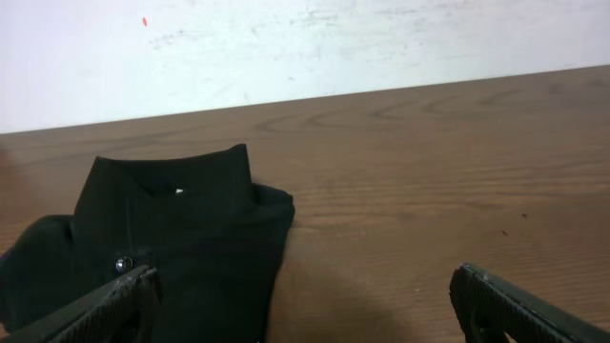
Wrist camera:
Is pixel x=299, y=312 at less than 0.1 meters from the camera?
No.
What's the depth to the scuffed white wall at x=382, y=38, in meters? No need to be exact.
Approx. 0.56 meters.
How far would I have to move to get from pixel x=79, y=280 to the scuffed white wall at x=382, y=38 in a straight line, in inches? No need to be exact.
Approx. 22 inches.
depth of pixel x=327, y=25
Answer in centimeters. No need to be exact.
Approx. 54 centimeters.
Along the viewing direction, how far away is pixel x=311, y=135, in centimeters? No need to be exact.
Approx. 49 centimeters.
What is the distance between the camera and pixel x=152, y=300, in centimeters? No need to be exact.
Approx. 9 centimeters.
